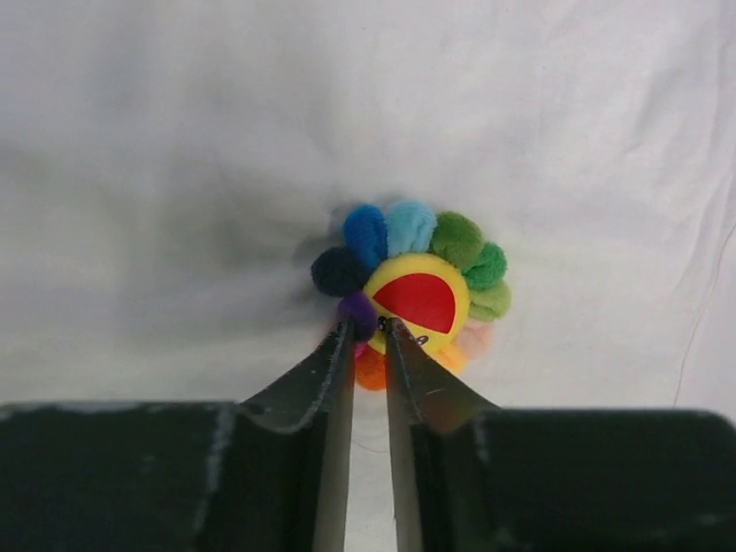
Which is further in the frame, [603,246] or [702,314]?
[702,314]

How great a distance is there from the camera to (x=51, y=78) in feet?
0.401

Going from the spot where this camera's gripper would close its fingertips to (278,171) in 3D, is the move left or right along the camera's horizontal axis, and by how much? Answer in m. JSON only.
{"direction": "left", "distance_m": 0.029}

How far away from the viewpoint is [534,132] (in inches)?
6.69

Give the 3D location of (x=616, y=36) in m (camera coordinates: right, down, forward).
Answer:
(0.097, -0.096, 0.176)

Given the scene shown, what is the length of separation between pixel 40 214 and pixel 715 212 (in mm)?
261

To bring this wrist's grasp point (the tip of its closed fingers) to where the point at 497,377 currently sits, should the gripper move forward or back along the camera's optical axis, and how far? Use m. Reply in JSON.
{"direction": "forward", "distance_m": 0.031}

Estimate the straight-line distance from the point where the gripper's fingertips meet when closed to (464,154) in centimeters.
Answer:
7.2

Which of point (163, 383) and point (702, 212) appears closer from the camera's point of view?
point (163, 383)

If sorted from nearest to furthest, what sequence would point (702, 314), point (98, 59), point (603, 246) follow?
1. point (98, 59)
2. point (603, 246)
3. point (702, 314)

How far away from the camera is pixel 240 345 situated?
14.8 centimetres

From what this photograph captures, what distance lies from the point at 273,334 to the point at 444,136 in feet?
0.298

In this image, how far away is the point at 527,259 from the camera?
6.93 inches

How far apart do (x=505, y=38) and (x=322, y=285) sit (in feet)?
0.366

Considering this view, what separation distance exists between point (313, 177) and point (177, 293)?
5.7 cm

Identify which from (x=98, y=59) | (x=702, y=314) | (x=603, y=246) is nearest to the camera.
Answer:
(x=98, y=59)

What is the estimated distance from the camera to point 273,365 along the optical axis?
152 millimetres

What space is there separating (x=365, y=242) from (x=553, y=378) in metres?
0.106

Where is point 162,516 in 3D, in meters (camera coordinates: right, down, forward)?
(-0.014, 0.016, 0.030)

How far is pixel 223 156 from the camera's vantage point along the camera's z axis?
0.455 ft

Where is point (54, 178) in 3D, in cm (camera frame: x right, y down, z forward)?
(-9.0, -2.8, 12.6)

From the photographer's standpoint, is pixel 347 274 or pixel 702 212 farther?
pixel 702 212

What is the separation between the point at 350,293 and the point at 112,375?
0.078 meters

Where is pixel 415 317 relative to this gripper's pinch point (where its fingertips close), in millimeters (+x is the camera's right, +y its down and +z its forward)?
(15, -5, -8)

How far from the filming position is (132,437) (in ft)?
0.110

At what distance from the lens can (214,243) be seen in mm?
141

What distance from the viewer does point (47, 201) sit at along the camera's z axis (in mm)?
126
